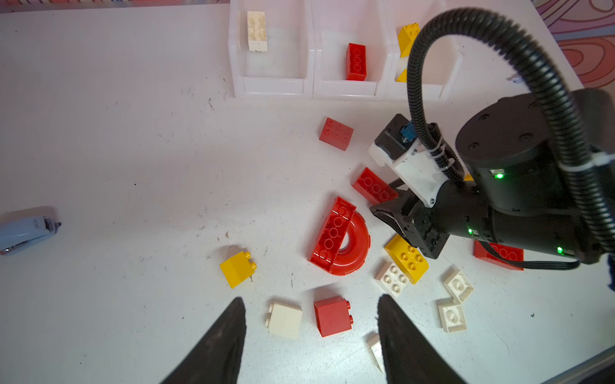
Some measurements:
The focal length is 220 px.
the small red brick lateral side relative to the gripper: Right
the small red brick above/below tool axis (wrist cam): Down: 0.165 metres
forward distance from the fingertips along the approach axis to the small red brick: 0.110 metres
